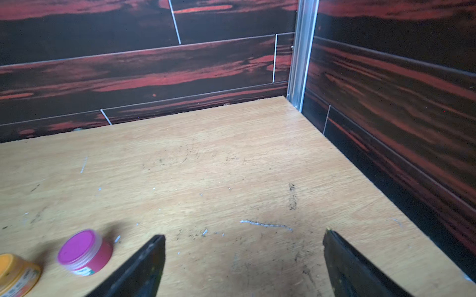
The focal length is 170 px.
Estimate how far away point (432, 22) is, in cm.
18.4
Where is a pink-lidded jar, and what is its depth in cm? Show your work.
Location: (85, 254)
Opposite edges: (68, 240), (102, 267)
Span in the image = sqrt((102 - 68)^2 + (267 - 240)^2) = 43 px
True span ≈ 4.4 cm
Depth = focal length * true span / span in the image = 170 * 4.4 / 43 = 17.4 cm
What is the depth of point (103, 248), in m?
0.183
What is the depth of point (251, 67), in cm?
42.1
